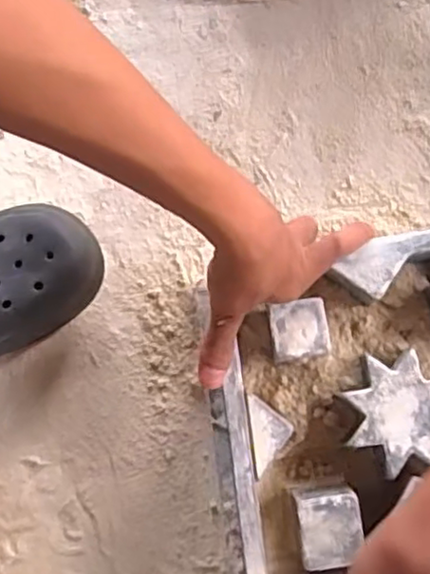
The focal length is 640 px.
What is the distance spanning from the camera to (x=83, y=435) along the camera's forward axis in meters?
0.572

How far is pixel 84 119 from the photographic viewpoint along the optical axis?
26.0 centimetres

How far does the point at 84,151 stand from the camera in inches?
11.04

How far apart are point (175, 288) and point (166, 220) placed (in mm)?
65

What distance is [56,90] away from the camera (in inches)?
9.70

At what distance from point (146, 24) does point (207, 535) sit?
47.5cm

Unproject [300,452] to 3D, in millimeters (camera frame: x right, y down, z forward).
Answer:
(61, 111, 480)

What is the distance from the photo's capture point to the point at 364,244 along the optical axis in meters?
0.449

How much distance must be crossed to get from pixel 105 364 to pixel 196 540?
0.156m

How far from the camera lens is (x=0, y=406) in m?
0.572

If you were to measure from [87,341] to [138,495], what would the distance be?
0.428 feet

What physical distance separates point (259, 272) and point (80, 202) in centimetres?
29.0

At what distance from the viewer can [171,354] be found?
1.904ft

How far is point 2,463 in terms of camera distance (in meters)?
0.565

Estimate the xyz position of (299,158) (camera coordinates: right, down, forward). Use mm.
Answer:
(81, -125, 599)

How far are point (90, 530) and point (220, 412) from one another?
13.7 centimetres

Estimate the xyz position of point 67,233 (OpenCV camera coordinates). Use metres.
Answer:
(-0.121, -0.047, 0.529)

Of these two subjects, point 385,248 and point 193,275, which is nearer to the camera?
point 385,248

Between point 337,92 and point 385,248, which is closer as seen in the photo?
point 385,248

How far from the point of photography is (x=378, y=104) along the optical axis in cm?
60.5
